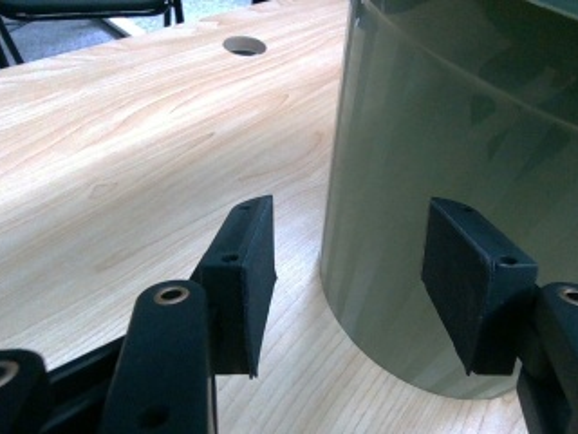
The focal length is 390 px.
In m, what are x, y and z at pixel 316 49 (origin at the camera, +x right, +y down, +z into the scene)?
(0.035, -0.203, 0.476)

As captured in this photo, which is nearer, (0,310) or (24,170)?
(0,310)

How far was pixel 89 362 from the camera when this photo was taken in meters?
0.066

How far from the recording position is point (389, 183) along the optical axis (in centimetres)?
13.0

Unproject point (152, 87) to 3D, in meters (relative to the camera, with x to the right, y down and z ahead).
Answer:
(-0.128, -0.122, 0.378)

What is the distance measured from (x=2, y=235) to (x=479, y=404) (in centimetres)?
29.7

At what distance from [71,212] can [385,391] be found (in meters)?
0.226

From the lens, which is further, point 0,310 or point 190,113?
point 190,113

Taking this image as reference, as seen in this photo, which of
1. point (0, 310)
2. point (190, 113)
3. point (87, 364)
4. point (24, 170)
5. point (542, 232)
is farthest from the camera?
point (190, 113)

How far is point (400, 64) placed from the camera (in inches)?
4.21

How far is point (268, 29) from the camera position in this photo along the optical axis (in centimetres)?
49.6

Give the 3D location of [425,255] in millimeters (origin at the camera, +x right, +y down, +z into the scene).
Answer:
(37, 11, 105)

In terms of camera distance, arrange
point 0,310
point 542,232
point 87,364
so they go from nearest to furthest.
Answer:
point 87,364, point 542,232, point 0,310

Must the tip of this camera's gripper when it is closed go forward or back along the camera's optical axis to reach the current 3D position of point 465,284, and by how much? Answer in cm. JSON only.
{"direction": "back", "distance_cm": 3.2}

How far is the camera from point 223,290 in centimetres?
7.4

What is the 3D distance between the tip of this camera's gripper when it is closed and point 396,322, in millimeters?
89

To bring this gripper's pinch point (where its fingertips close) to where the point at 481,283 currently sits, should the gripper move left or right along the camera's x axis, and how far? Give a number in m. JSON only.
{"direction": "right", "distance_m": 0.020}

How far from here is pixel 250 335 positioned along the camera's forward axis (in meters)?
0.079

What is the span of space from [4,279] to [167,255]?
0.287ft

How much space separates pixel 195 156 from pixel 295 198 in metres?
0.088

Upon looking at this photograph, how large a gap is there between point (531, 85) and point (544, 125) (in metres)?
0.011

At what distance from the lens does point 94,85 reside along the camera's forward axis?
0.370 m

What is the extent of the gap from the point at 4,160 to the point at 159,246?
0.141 meters

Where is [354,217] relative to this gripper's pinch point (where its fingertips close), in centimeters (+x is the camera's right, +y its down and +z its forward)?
(1.2, -0.7, 5.7)

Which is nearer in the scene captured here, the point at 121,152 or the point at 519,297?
the point at 519,297

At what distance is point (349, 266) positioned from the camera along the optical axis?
7.58 inches

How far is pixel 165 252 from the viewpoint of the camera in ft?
0.833
